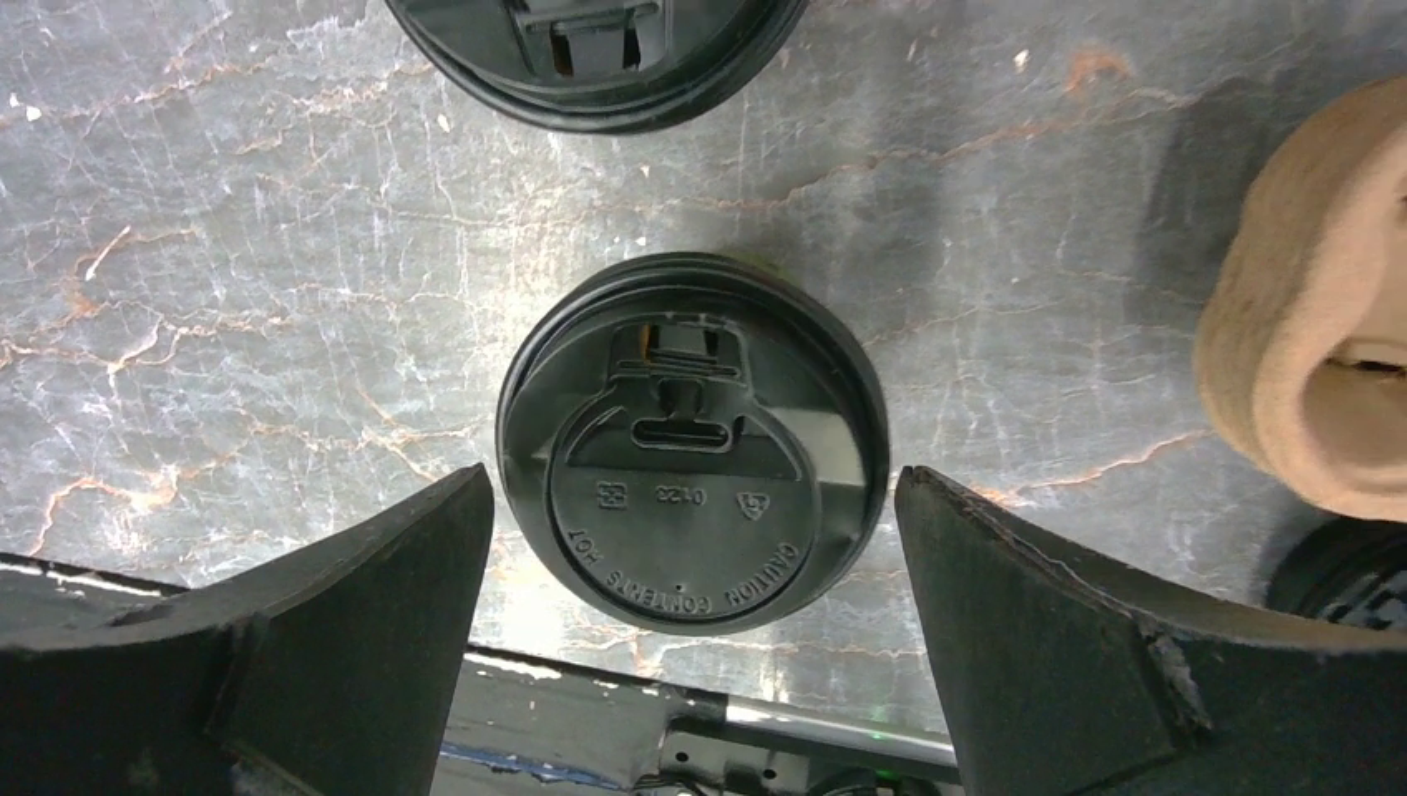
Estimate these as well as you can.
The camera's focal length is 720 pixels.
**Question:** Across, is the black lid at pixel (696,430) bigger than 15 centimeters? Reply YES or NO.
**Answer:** NO

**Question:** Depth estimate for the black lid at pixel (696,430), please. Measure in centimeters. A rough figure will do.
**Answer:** approximately 15 centimeters

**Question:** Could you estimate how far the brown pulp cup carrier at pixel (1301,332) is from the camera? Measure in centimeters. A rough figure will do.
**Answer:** approximately 17 centimeters

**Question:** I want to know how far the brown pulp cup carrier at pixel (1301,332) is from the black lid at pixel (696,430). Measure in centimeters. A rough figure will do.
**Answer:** approximately 14 centimeters

